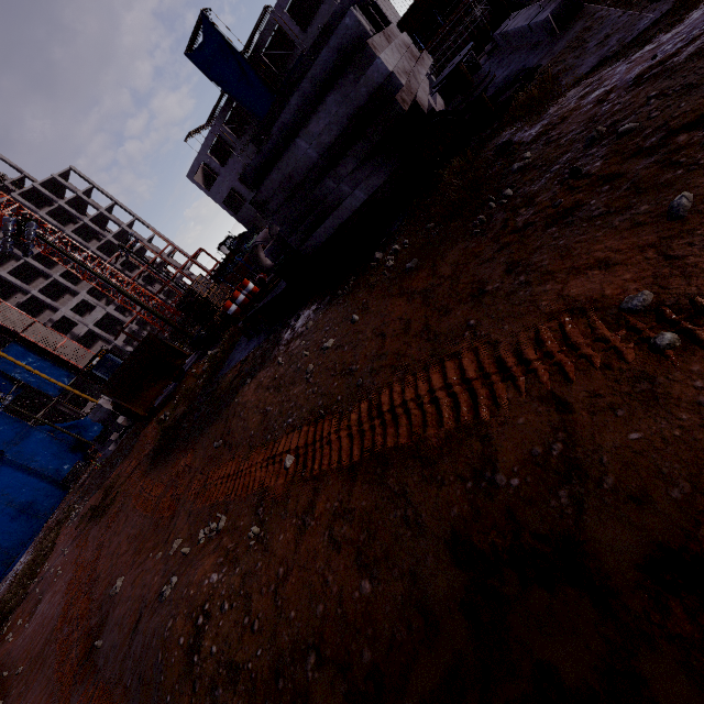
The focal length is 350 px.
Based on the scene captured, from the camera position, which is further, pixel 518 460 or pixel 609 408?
pixel 518 460

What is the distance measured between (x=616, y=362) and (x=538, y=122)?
13.7 feet

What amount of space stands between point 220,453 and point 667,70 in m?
7.58

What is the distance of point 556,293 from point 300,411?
3.32 meters

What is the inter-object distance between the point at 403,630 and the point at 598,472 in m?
1.38

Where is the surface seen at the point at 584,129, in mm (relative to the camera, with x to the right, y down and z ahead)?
(2482, -2377, 3756)

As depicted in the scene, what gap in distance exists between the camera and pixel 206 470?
6.34 metres

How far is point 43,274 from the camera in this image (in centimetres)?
5553

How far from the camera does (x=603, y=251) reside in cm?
252

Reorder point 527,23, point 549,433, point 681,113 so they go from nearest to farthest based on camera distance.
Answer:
point 549,433 → point 681,113 → point 527,23

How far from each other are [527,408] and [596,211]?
189cm

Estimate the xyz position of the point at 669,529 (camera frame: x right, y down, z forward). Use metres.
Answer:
(1.23, 0.69, 1.36)

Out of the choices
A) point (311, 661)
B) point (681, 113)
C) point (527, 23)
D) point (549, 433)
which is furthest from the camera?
point (527, 23)

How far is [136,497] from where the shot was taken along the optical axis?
31.2 ft

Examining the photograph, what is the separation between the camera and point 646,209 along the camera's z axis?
2.50 m

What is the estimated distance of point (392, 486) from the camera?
2.69m

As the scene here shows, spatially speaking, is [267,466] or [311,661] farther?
[267,466]

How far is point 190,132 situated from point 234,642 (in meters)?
58.5

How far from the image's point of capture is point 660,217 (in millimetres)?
2365

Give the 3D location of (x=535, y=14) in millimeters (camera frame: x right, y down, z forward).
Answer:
(3683, -6780, 7078)

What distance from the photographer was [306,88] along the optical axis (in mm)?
6848

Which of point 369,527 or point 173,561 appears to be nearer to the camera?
point 369,527

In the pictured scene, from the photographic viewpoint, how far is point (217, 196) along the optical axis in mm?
43469
